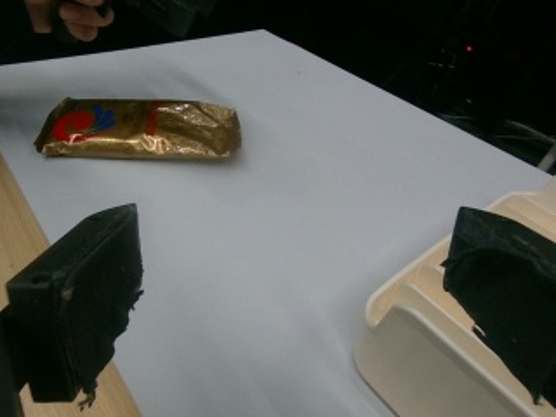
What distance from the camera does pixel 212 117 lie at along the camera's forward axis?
1.307 ft

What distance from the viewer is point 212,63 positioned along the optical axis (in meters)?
0.568

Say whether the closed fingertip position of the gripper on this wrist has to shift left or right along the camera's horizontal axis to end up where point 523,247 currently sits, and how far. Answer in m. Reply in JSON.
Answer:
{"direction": "right", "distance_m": 0.045}

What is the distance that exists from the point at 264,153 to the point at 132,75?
24.0 centimetres

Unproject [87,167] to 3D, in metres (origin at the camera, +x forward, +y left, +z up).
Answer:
(0.349, 0.182, 0.039)

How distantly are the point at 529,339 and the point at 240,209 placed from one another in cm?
27.9

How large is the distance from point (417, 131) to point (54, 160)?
42.8 cm

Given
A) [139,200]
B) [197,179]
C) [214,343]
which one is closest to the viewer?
[214,343]

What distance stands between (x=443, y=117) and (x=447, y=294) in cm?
196.8

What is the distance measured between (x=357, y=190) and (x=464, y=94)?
6.318 ft

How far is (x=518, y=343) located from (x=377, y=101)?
1.694ft

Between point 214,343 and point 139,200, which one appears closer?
point 214,343

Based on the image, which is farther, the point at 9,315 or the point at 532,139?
the point at 532,139

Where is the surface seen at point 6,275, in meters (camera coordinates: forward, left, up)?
(0.266, 0.202, -0.050)

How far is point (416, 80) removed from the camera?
5.608 ft

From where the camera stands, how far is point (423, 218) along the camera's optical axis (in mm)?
368

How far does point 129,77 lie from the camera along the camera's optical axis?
1.633 ft

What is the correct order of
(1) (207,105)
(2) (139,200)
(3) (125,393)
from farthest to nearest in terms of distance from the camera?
(1) (207,105), (2) (139,200), (3) (125,393)

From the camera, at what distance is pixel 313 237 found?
0.327 meters

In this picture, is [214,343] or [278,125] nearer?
[214,343]

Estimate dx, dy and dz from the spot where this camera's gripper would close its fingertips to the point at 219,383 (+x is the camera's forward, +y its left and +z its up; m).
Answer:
(0.110, 0.037, -0.096)

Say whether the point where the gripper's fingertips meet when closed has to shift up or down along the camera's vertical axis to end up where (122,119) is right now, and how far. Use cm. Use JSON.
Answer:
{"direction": "up", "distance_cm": 9.9}

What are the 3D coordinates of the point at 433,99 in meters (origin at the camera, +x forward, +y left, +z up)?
(1.904, -0.763, 0.535)

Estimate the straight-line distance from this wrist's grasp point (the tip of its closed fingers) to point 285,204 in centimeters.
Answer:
24.0

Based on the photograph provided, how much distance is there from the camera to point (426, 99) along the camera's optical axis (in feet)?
6.144

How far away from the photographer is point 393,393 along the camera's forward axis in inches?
8.23

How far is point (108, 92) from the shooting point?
0.459 meters
